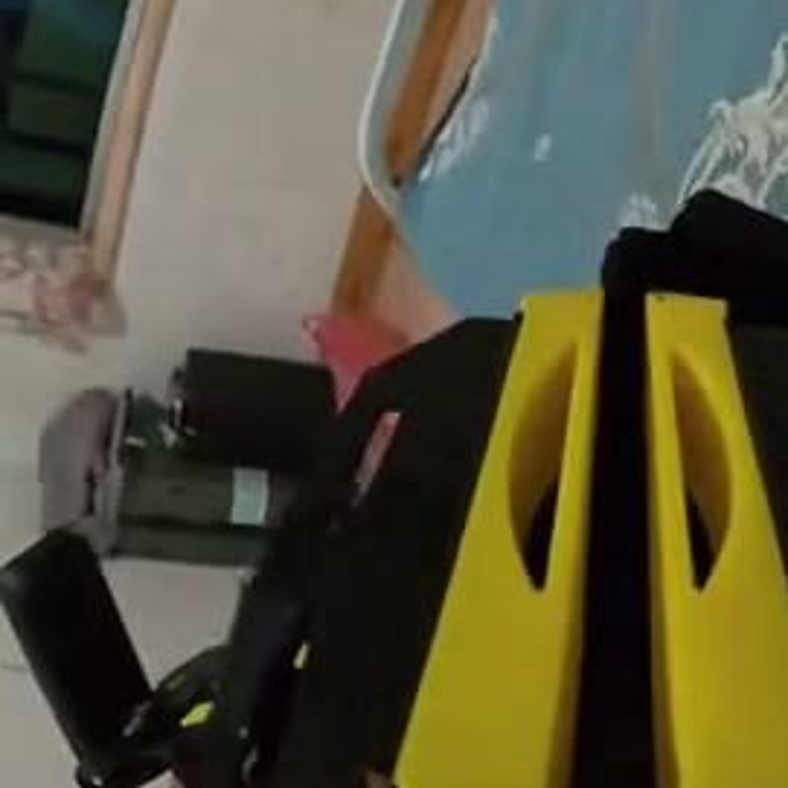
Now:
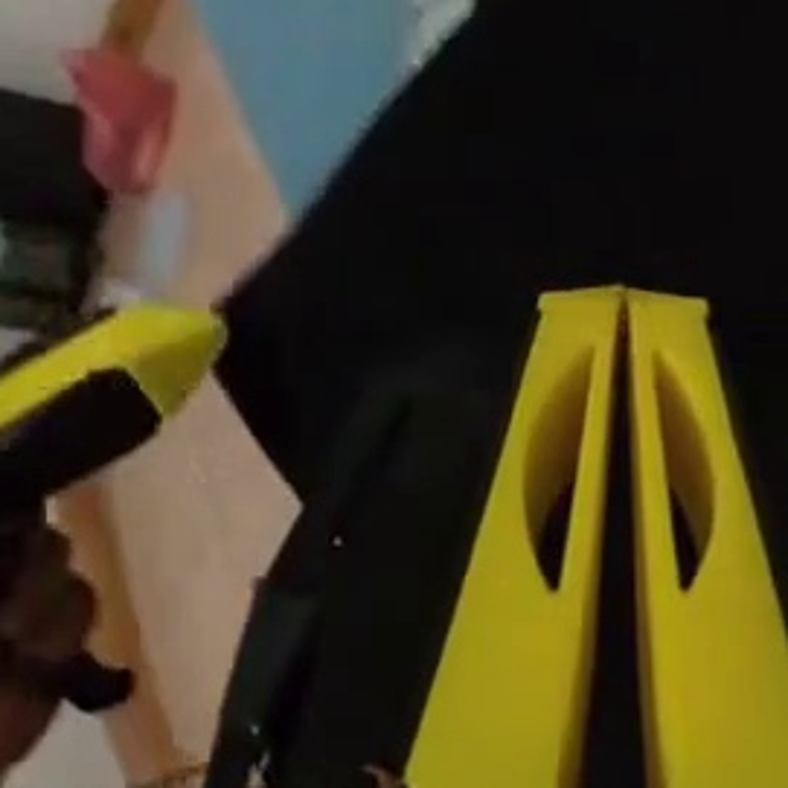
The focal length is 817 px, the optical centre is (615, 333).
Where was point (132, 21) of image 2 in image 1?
[358, 284]
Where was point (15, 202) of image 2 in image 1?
[279, 454]
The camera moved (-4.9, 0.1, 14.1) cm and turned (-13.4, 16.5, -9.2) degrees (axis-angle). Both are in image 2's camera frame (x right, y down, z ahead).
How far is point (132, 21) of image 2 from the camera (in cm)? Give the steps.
In image 1: (358, 284)
Lens distortion: too large to triangulate
Estimated depth ≈ 346.1 cm
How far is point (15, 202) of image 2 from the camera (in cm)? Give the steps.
In image 1: (279, 454)
Lens distortion: too large to triangulate
Estimated depth ≈ 325.7 cm
